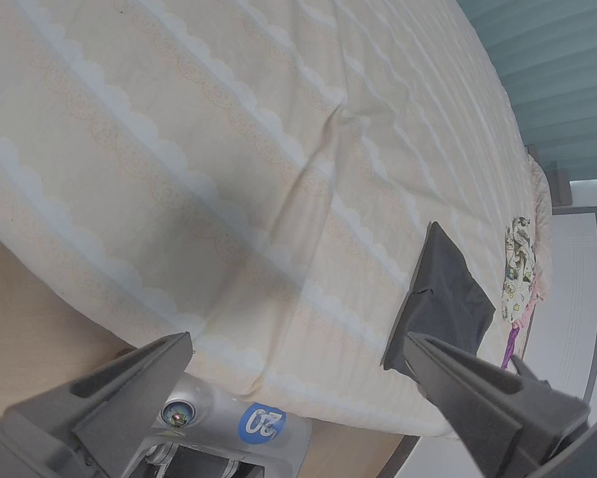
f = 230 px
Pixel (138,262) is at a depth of 13.1 centimetres.
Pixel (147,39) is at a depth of 11.9 centimetres.
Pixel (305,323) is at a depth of 19.3 centimetres.
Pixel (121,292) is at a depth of 12.7 centimetres.
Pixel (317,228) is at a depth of 19.5 centimetres.
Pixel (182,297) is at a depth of 14.5 centimetres.
